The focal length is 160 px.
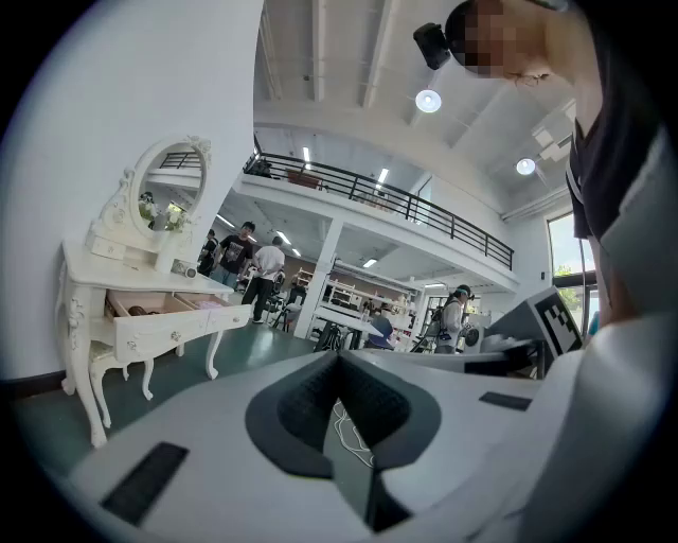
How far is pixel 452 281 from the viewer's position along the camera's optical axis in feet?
15.463

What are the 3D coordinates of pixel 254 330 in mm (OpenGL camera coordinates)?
(-1387, -1077, -2437)

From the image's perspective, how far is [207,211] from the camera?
100.2 centimetres

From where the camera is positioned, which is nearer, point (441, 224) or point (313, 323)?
point (313, 323)

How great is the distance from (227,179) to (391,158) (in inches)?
179.82

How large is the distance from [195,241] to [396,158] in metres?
5.068

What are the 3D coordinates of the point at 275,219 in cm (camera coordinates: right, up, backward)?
(-184.4, 147.2, -459.1)

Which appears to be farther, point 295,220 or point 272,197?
point 295,220

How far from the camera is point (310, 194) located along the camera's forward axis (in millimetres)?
3050

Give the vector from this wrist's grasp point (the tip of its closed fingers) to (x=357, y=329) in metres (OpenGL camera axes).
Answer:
(0.198, -0.555, -1.379)

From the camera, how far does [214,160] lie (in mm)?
847

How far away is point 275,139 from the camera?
13.522ft

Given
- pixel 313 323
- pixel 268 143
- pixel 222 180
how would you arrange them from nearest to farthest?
pixel 222 180 < pixel 313 323 < pixel 268 143

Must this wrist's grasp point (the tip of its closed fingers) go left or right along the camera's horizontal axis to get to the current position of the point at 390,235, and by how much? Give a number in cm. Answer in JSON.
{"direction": "right", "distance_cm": 108.0}

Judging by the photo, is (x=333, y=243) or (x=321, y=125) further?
(x=321, y=125)

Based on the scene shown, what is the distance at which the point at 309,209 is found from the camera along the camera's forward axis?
10.078 feet

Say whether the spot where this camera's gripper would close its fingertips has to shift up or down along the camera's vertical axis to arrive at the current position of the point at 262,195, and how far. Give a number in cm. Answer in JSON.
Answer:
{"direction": "up", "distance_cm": 159.4}

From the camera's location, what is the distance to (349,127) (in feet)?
11.398

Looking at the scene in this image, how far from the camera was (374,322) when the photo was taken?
8.635 feet

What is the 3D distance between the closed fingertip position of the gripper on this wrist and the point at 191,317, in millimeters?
664

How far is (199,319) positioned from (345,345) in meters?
2.390

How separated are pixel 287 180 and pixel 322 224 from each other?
1.364 metres

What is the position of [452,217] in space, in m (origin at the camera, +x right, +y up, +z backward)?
(3.007, 1.272, -3.490)

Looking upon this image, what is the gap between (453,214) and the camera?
3500 millimetres

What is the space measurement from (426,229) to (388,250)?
1.254 metres

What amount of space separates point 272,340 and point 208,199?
2.096m

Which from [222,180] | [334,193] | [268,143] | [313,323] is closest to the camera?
[222,180]
